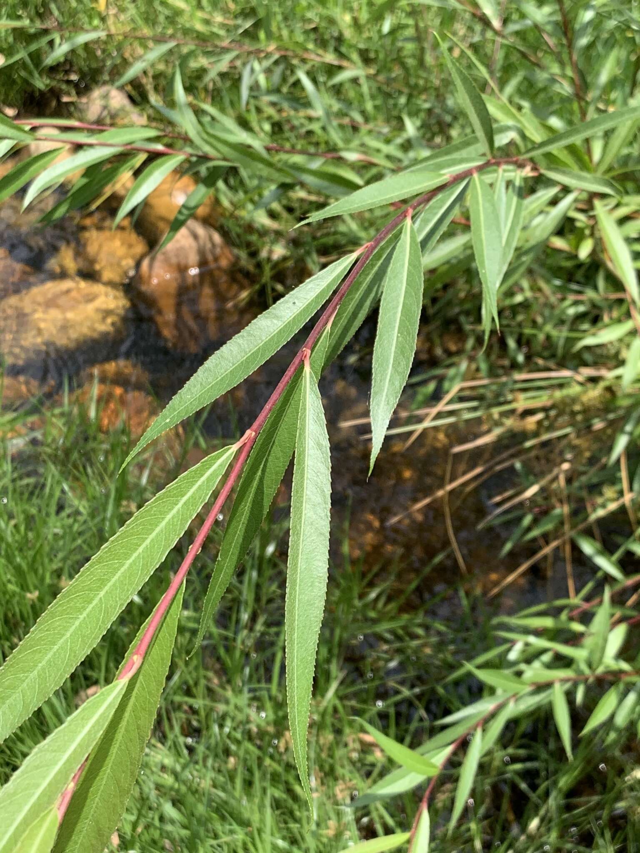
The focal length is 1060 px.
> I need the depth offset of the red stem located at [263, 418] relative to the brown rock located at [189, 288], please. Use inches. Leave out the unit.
-31.1
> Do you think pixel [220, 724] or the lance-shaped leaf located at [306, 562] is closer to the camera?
lance-shaped leaf located at [306, 562]
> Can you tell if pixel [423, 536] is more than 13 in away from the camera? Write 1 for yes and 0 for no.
1
